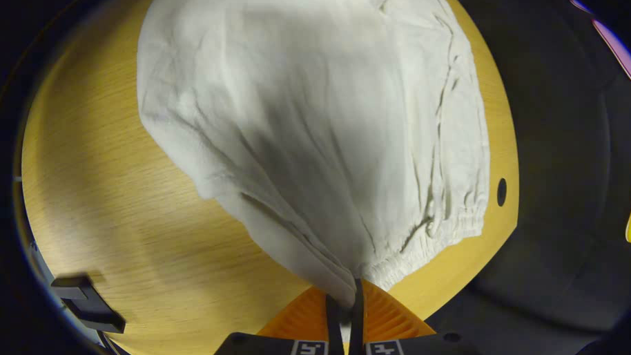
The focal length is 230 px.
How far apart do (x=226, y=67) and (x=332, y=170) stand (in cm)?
9.9

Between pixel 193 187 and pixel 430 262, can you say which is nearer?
pixel 193 187

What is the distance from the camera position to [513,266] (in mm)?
362

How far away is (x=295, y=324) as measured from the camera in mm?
74

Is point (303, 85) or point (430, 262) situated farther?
point (430, 262)

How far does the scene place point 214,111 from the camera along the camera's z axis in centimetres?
10.7

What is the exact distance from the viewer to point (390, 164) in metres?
0.16

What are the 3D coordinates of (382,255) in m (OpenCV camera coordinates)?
(0.053, 0.071, 0.161)

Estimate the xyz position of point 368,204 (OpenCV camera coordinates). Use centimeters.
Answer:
(3.7, 2.2, 15.3)

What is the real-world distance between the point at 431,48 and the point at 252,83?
213mm

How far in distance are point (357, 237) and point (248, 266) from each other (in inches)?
3.10

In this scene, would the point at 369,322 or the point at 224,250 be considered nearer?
the point at 369,322

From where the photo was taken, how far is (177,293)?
0.11m

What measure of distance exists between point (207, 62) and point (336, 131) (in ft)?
0.32

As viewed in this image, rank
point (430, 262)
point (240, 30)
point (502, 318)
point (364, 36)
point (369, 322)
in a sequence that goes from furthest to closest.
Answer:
point (502, 318) → point (430, 262) → point (364, 36) → point (240, 30) → point (369, 322)

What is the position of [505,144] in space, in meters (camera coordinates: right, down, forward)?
(0.360, -0.078, 0.306)

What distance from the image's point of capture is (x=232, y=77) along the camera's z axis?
108 mm

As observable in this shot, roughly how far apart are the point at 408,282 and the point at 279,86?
234 millimetres

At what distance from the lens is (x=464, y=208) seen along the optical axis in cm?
20.9

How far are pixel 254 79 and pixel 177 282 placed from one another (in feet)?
0.50

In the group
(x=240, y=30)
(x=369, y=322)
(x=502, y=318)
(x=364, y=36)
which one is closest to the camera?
(x=369, y=322)

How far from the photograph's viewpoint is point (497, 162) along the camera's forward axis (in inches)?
11.25

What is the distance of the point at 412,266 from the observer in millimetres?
180
